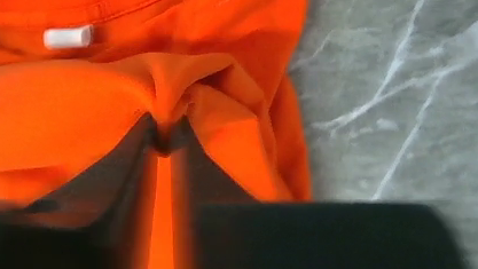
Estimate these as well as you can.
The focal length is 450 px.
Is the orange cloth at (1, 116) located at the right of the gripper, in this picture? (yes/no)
no
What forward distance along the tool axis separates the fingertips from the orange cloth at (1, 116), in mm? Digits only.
27
